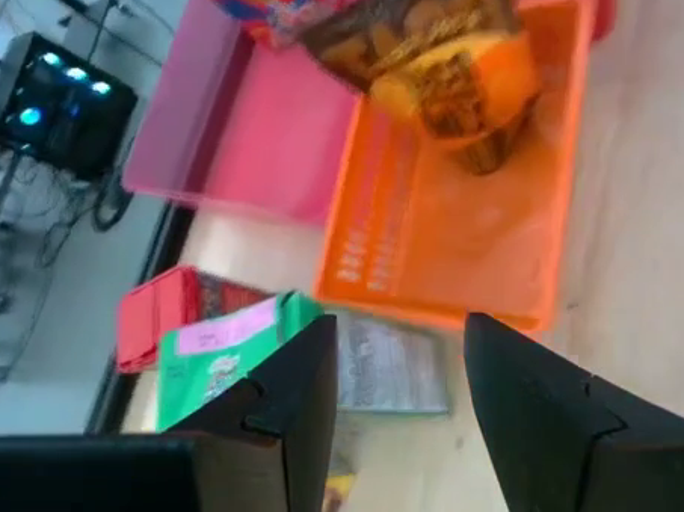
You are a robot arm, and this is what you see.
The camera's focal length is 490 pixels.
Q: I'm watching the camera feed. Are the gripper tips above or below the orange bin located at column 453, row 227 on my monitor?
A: In the image, the gripper tips are below the orange bin located at column 453, row 227.
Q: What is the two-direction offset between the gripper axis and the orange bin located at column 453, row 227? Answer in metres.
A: Shift 0.045 metres right and 0.027 metres down.
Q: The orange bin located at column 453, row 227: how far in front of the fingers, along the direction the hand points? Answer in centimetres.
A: Close to 16.0 centimetres.
